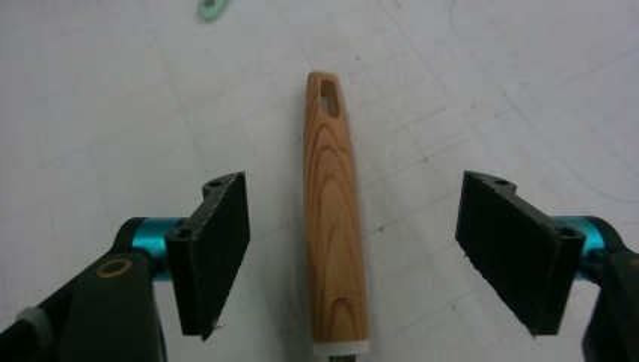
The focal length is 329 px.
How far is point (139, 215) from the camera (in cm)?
14.7
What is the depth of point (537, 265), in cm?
6.9
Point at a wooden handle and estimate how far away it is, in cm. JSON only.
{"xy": [336, 216], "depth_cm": 12.5}
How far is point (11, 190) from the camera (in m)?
0.15
